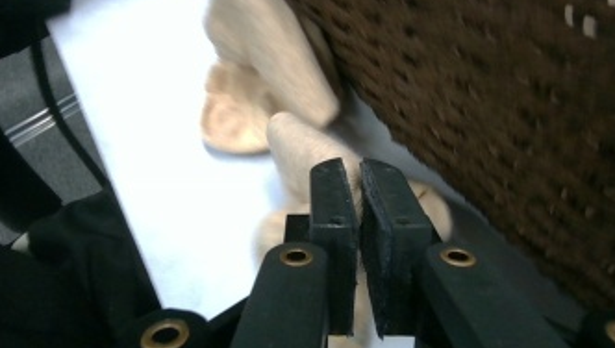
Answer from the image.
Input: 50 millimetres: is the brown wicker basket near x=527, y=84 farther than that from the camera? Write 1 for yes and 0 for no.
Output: 1
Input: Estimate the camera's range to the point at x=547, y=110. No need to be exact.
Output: 110 millimetres.
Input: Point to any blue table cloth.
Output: I can't spot any blue table cloth.
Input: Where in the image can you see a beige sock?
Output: x=295, y=143
